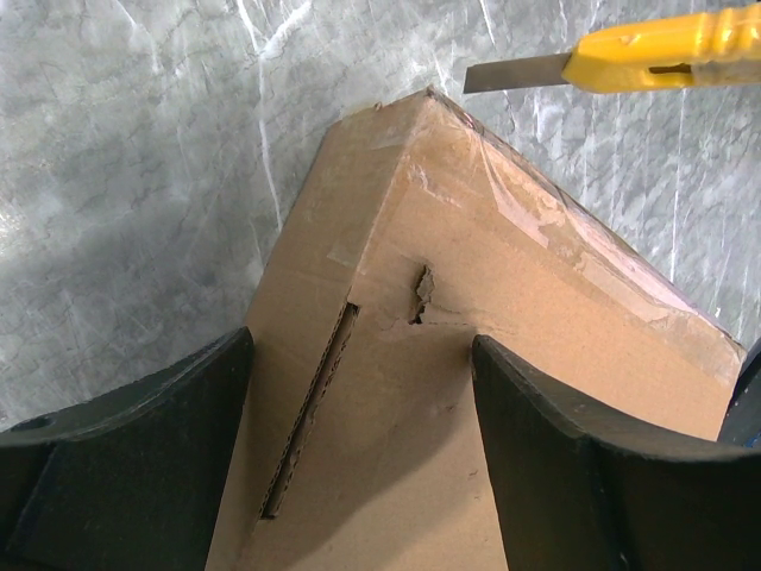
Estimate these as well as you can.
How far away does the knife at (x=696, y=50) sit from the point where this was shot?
9cm.
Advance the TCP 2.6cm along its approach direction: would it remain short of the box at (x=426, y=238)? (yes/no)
No.
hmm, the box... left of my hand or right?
Right.
